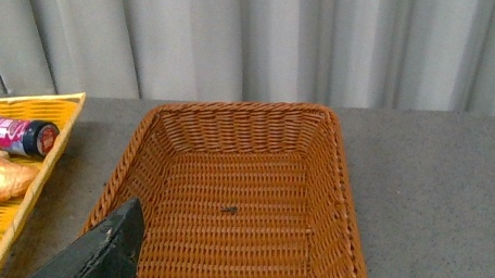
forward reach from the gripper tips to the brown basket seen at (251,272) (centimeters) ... 19.9
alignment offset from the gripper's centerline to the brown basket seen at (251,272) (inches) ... left 1.3; down 10.4
